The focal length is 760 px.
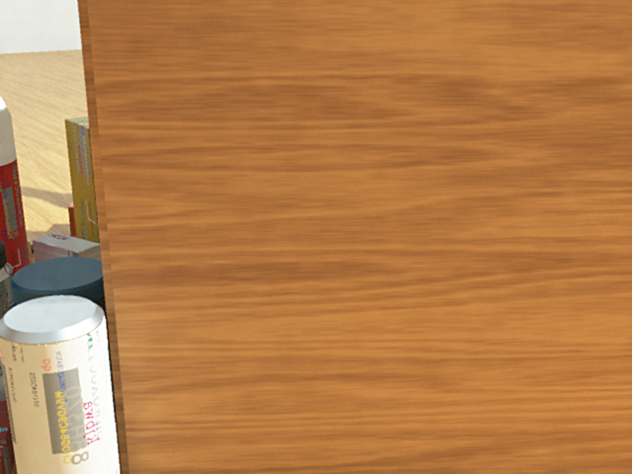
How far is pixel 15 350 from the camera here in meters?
0.372

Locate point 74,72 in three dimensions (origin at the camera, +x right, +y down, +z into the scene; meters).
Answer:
(-0.757, -0.515, 2.381)

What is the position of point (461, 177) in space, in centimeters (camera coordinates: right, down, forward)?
(7.8, -3.2, 40.8)

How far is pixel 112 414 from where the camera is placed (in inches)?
16.26

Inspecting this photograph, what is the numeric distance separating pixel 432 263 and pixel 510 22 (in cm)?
13.3

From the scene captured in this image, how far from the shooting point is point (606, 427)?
0.469 metres

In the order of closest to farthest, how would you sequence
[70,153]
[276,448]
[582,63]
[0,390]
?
[582,63] < [276,448] < [0,390] < [70,153]

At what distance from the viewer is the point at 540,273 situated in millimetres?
431

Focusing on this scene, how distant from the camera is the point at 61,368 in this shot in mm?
376

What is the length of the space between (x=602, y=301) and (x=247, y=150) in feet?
0.731

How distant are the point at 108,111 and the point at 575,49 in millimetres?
240

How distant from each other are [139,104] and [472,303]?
0.697 feet

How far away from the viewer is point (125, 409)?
0.436 metres

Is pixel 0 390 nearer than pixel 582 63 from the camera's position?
No

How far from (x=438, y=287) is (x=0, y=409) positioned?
0.988 ft

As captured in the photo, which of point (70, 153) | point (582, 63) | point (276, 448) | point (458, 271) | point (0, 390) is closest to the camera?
point (582, 63)

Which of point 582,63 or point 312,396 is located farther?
point 312,396

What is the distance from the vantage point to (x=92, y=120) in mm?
384

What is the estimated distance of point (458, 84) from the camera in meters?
0.391

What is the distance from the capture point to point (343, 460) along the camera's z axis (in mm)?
460

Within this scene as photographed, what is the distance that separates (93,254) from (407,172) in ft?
1.263

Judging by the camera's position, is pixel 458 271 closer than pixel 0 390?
Yes

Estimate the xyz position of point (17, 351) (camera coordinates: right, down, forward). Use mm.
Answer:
(-146, 56, 372)
